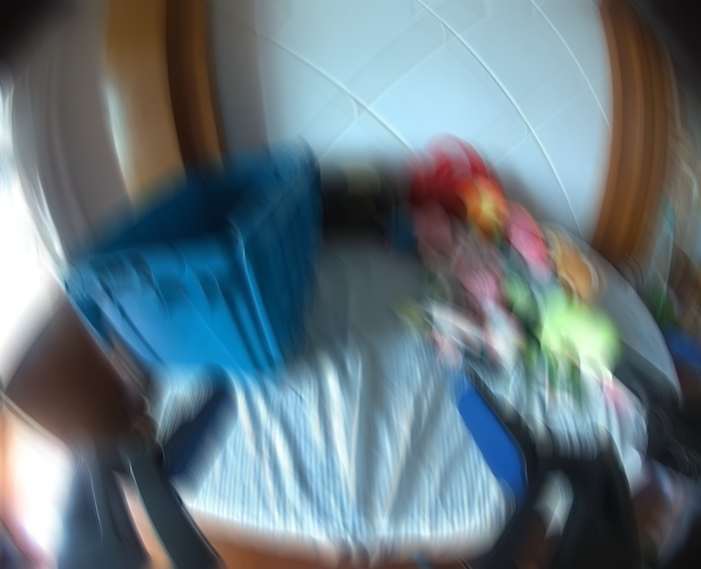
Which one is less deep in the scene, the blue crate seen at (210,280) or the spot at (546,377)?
blue crate seen at (210,280)
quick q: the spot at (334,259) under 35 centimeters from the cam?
nope
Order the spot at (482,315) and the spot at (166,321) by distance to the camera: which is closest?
spot at (166,321)
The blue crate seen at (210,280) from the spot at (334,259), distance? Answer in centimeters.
50.5
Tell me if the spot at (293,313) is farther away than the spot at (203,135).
nope
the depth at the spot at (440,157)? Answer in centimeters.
70.2
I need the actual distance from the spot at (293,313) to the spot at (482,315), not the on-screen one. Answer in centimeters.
34.2
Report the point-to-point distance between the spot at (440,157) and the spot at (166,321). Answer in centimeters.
81.1
